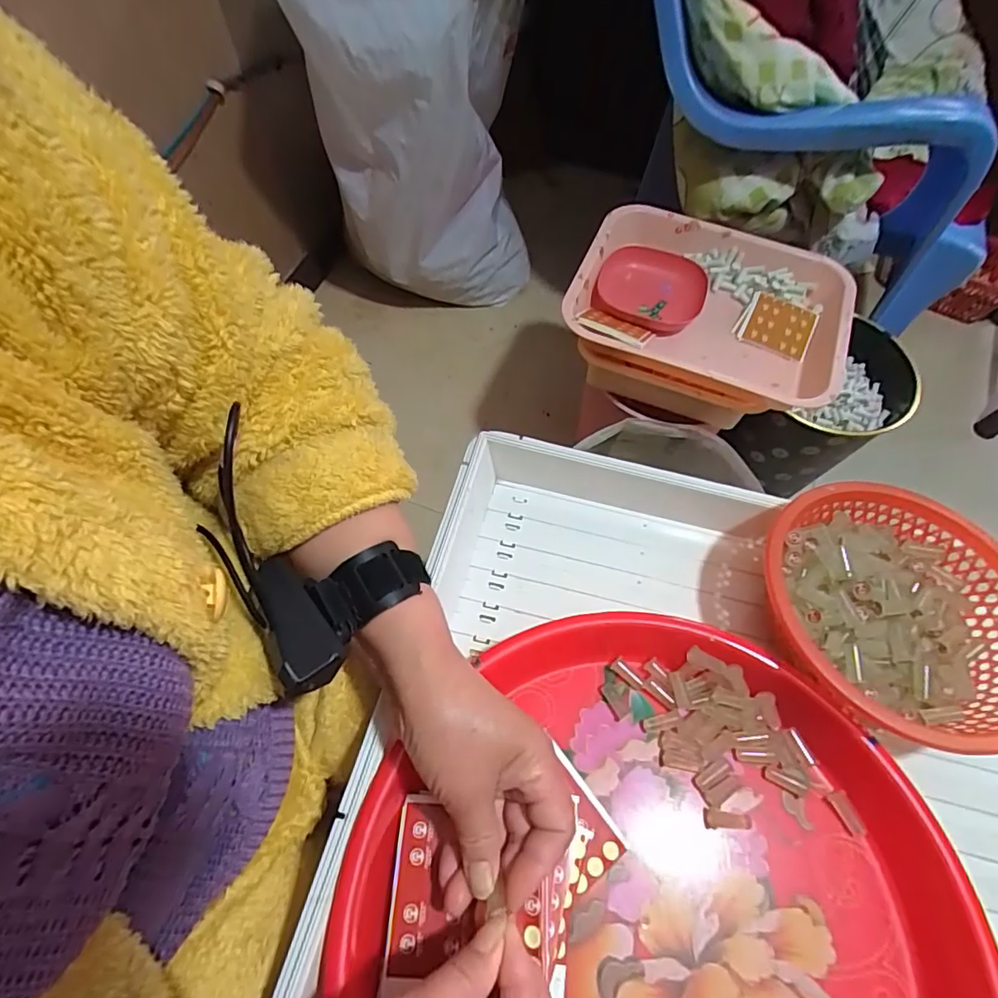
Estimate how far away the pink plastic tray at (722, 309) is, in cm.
67.6
